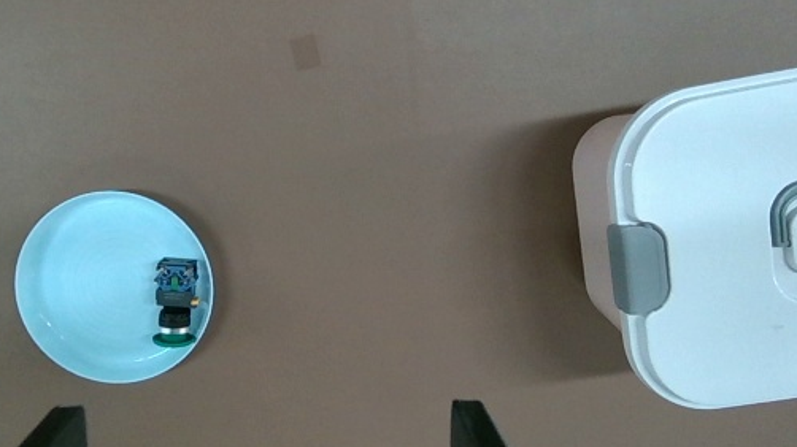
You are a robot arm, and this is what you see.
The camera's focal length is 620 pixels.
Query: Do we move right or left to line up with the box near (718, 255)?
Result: That's right.
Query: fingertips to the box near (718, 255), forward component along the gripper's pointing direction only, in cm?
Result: Still 25.9 centimetres.
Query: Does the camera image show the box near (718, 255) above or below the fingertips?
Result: In the camera image, the box near (718, 255) is above the fingertips.
